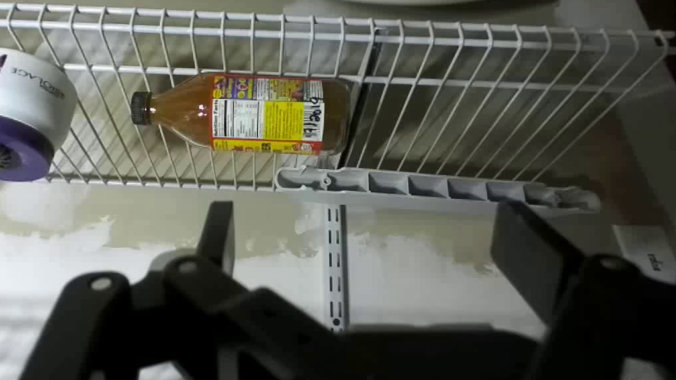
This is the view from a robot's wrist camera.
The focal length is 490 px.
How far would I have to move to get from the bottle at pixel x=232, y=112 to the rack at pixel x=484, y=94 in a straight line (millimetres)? About 252 mm apart.
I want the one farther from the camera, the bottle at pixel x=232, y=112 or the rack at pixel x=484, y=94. The rack is deeper.
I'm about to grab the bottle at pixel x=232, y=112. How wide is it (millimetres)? Maybe 65 mm.
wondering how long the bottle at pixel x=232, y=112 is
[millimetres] It comes to about 189 mm.
